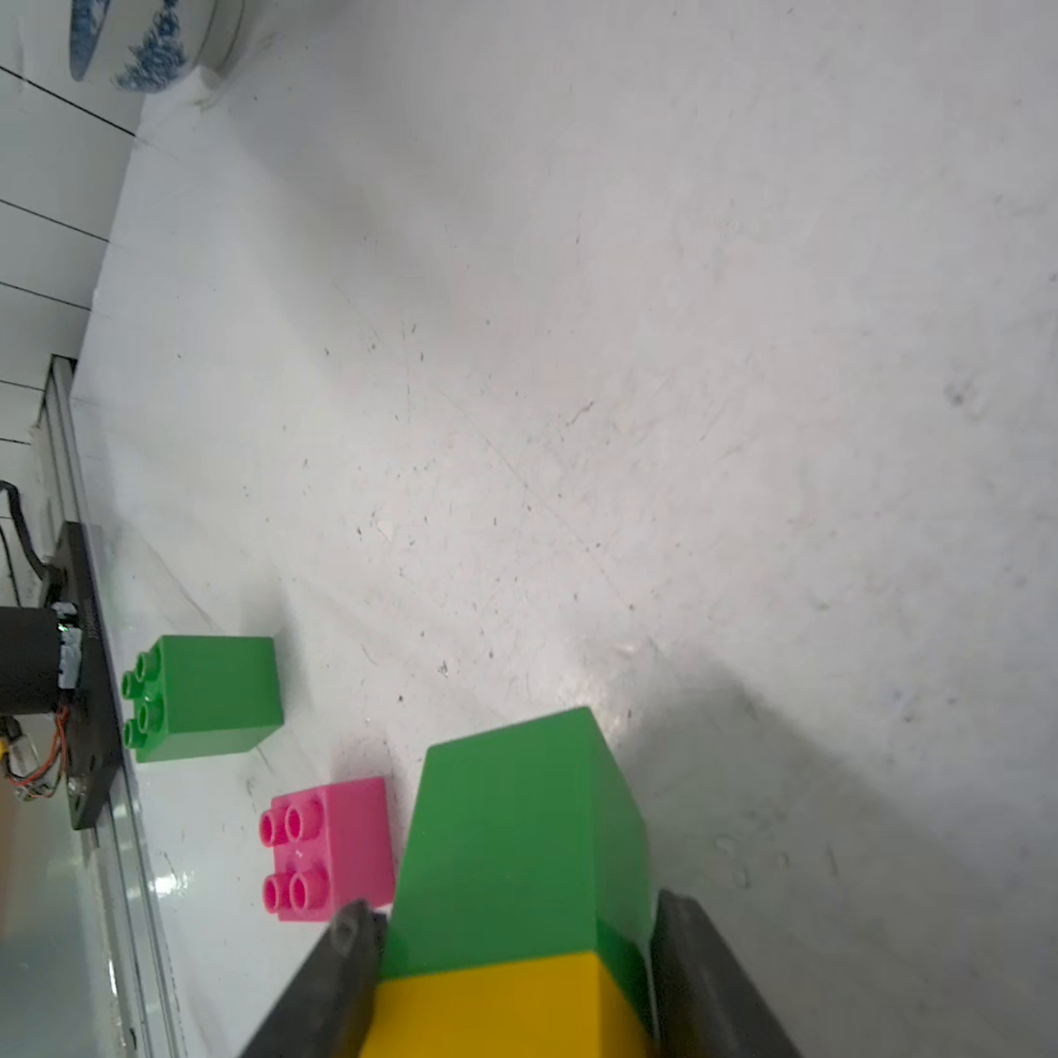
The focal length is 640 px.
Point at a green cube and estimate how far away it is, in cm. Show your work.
Location: (520, 835)
Endpoints: (520, 960), (561, 713)
Span in pixels = √((561 − 520)² + (960 − 713)²) = 250 px
Real span ≈ 3.6 cm
Distance from the camera = focal length × real span / span in pixels = 640 × 3.6 / 250 = 9.2 cm
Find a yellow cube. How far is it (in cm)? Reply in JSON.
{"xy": [503, 1050], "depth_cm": 7.2}
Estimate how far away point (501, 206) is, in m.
0.167
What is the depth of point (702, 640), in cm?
11.8
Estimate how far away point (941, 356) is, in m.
0.095
